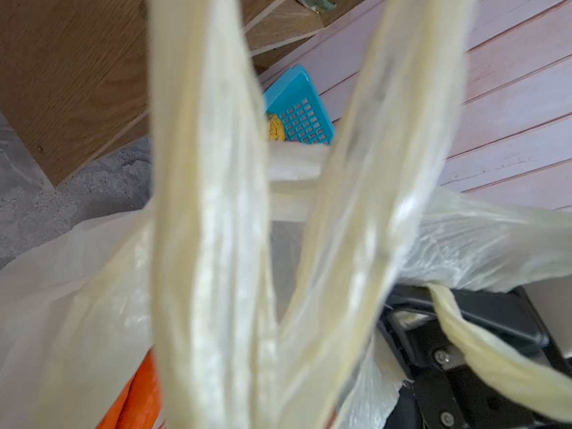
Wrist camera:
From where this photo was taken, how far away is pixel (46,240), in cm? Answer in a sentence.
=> The distance from the camera to pixel (46,240) is 24.0 cm.
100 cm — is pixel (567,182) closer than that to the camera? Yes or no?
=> Yes.
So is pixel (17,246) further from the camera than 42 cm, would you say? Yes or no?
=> No.
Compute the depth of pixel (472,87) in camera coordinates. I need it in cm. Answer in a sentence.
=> The camera is separated from pixel (472,87) by 55.3 cm.
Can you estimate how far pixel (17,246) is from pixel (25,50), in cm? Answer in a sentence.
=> The straight-line distance between pixel (25,50) and pixel (17,246) is 12.9 cm.
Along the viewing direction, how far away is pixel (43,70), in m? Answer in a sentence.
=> Pixel (43,70) appears at a camera distance of 0.205 m.
